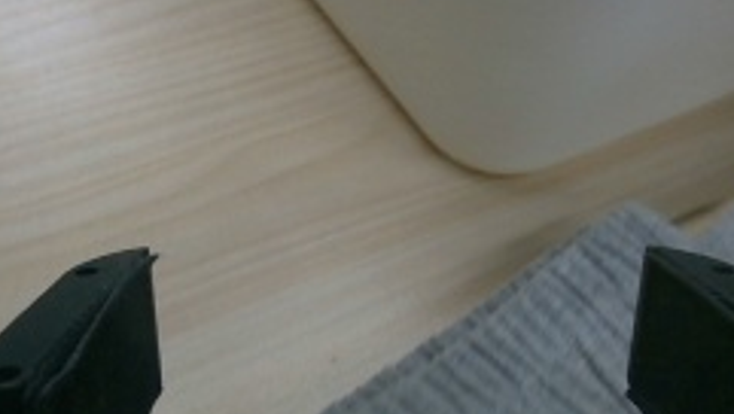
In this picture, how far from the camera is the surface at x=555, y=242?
22.9 centimeters.
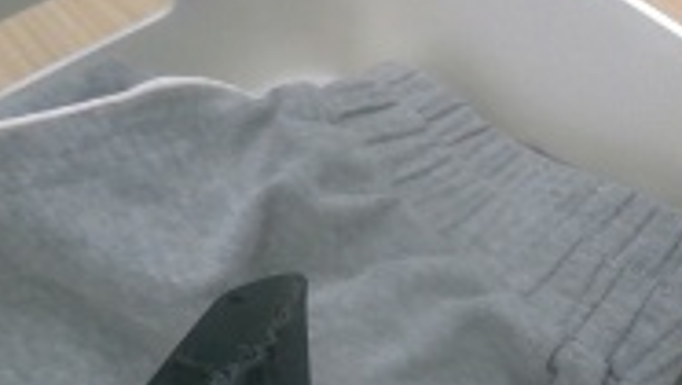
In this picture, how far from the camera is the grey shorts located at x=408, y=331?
20.0 centimeters.
